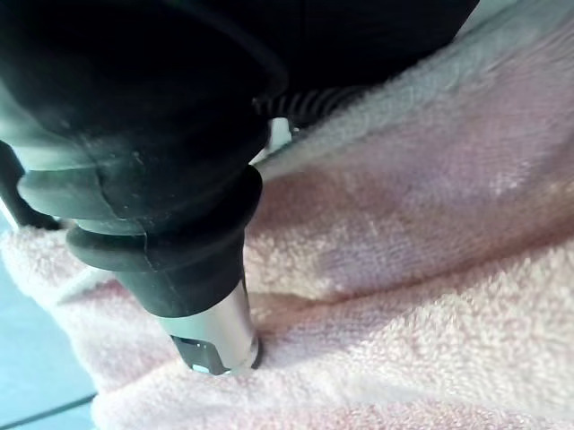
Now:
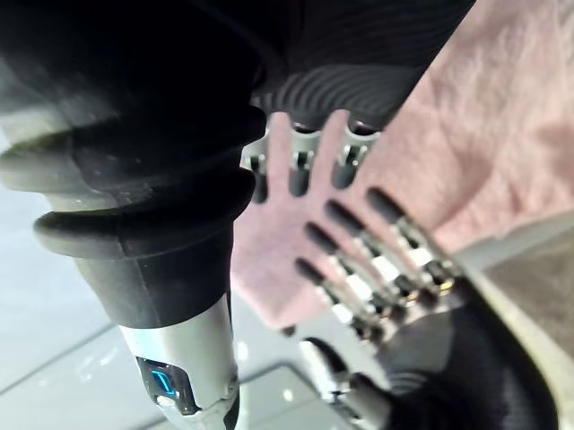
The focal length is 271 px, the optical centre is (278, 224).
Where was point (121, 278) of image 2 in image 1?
on the gripper
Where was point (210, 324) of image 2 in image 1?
on the gripper
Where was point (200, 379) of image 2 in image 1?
on the gripper
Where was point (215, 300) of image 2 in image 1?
on the gripper
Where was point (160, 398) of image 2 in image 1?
on the gripper
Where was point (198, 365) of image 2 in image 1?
on the gripper
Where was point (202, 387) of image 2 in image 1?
on the gripper
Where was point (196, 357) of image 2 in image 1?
on the gripper
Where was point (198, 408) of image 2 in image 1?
on the gripper
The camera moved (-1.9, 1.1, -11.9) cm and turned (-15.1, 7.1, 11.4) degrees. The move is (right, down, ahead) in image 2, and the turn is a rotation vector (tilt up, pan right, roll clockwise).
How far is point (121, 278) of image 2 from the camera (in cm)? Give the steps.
Match in image 1: it moves with the camera, so can't triangulate
Estimated depth ~ 6.4 cm
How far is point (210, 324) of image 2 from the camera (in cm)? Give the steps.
Match in image 1: it moves with the camera, so can't triangulate
Estimated depth ~ 8.0 cm
